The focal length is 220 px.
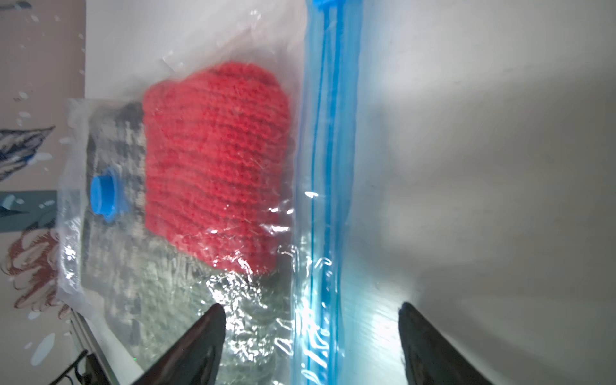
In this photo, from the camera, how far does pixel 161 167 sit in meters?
0.144

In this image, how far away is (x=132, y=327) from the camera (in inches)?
7.07

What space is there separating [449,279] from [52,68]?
83.1 centimetres

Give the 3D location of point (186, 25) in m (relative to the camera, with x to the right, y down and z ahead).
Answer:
(-0.125, -0.157, 0.220)

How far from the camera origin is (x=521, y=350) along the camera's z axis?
8.2 centimetres

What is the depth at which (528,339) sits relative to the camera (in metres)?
0.081

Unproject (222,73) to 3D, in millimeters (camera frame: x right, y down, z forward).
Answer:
(-46, -59, 116)

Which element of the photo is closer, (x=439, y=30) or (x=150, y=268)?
(x=439, y=30)

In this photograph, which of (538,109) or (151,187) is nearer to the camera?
(538,109)

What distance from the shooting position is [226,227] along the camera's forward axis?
4.47 inches

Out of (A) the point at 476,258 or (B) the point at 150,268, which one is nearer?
(A) the point at 476,258

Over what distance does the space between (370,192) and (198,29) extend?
0.719 ft

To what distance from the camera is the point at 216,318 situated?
8.5cm

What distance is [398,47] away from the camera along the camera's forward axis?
10.4cm

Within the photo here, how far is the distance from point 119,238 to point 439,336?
0.828 ft

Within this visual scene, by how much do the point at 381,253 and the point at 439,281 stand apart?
2.7cm

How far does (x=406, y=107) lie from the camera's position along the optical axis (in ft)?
0.337
